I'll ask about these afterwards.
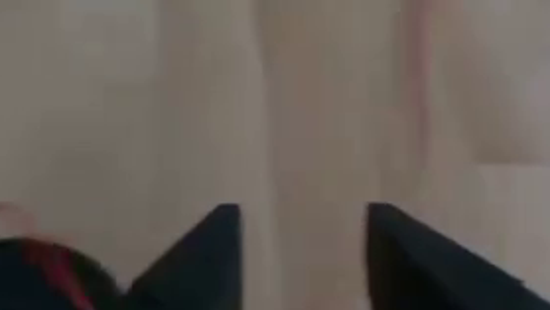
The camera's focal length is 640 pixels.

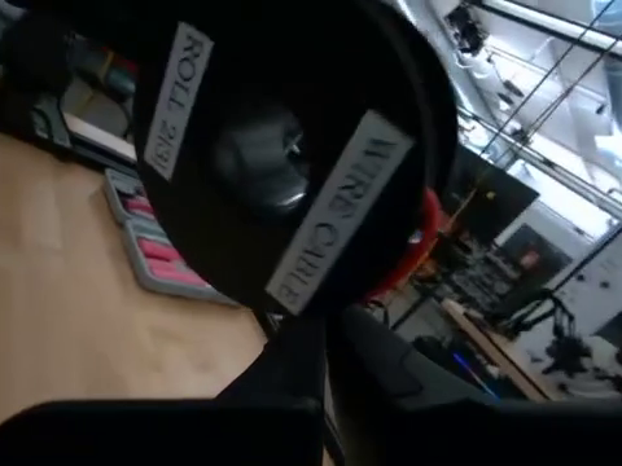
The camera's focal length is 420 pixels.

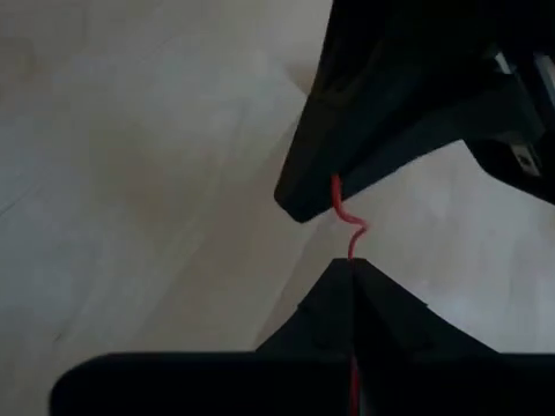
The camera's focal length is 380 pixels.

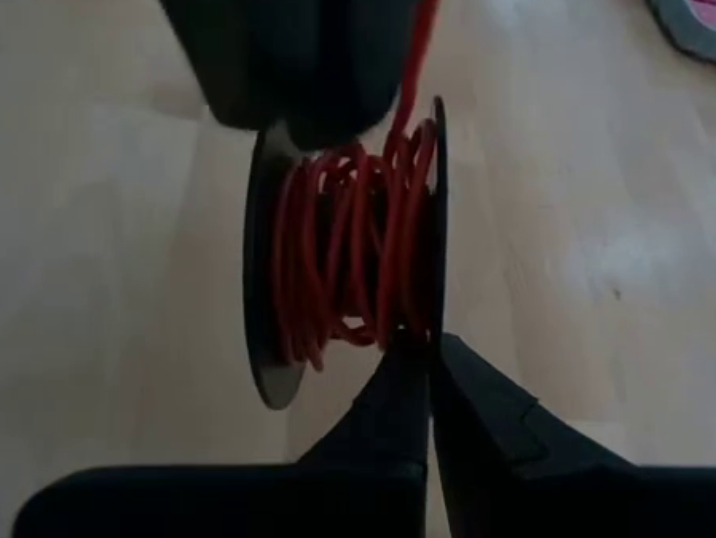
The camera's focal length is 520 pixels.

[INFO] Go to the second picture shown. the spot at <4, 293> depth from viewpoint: 37.1 centimeters
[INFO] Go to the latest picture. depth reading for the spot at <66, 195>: 17.5 centimeters
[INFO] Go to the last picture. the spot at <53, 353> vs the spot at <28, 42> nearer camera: The spot at <53, 353>
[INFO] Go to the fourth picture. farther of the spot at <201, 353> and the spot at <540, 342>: The spot at <540, 342>
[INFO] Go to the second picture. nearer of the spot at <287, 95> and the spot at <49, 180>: The spot at <287, 95>
